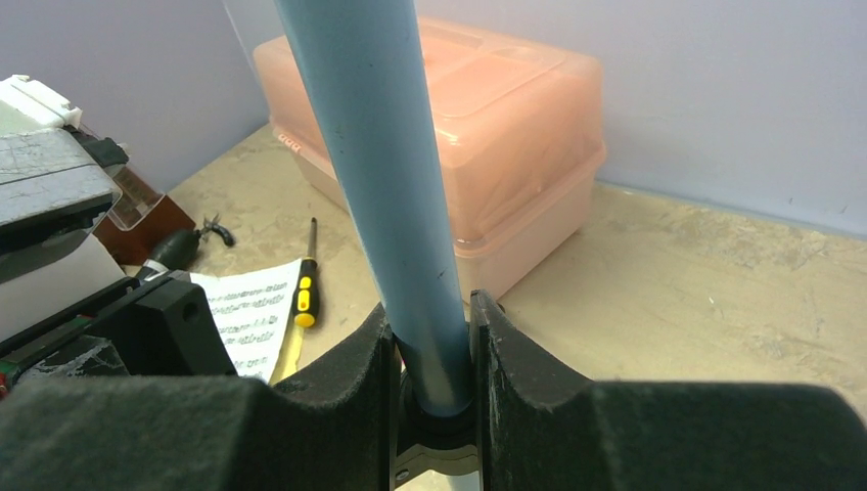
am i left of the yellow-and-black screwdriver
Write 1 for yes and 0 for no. 0
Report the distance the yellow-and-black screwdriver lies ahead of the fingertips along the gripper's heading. ~7.4 inches
